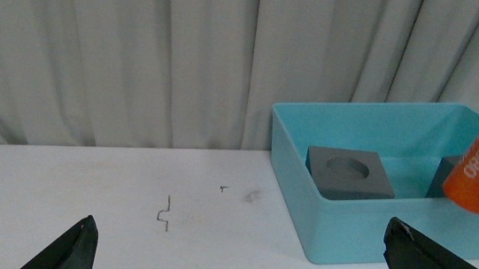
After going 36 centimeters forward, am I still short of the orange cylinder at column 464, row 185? No
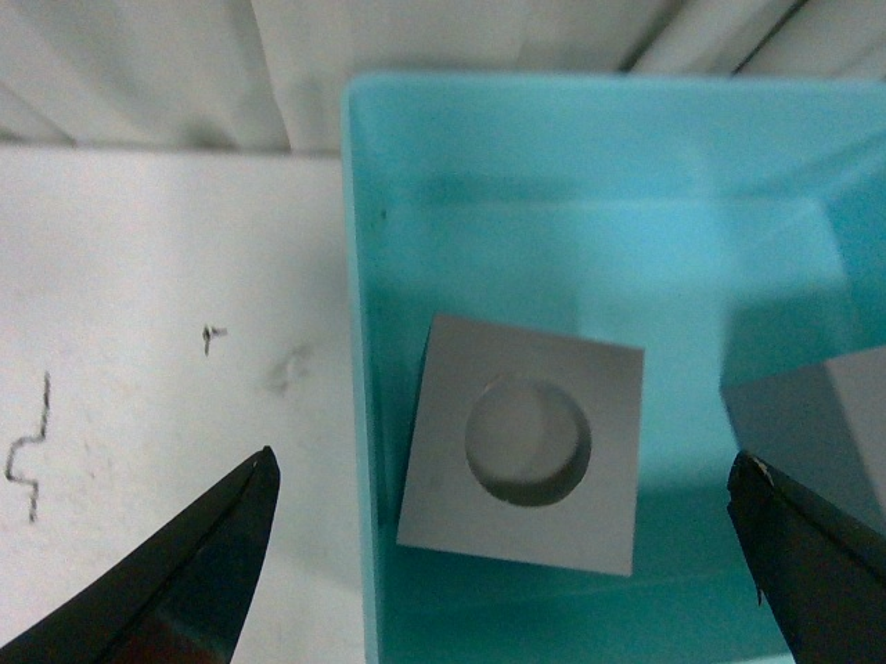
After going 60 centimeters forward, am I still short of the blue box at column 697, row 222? No
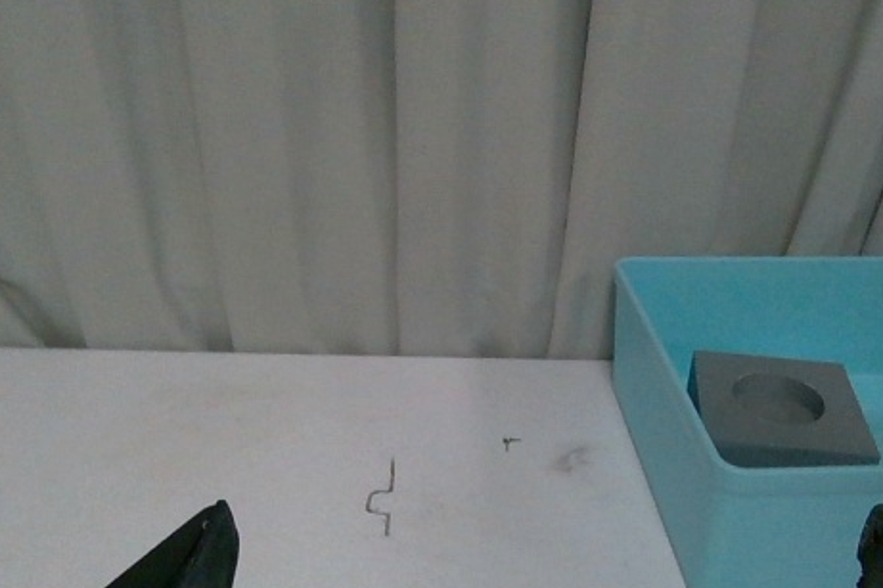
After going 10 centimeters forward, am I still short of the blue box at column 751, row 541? Yes
